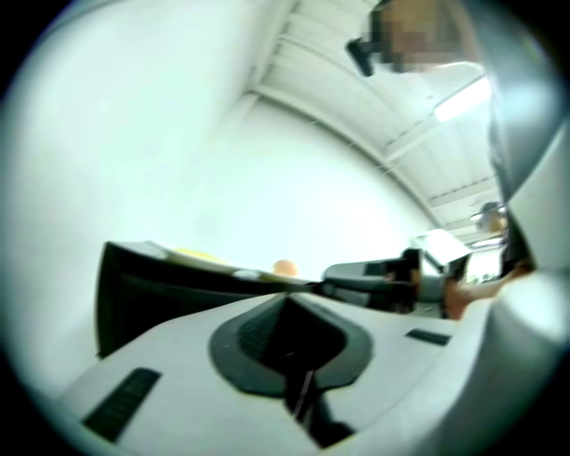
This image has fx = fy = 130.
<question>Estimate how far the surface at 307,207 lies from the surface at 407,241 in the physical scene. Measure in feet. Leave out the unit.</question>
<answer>6</answer>
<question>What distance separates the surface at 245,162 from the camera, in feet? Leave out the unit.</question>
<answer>3</answer>
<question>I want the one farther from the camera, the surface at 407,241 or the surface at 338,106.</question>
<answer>surface at 407,241</answer>
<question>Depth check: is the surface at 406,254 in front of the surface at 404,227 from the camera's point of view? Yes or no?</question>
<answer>Yes.</answer>
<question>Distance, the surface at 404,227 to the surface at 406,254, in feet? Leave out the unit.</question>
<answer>7</answer>
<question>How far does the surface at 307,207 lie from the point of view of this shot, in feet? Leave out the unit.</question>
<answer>4</answer>
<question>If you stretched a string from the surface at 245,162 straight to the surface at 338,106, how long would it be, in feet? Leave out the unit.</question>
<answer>4</answer>
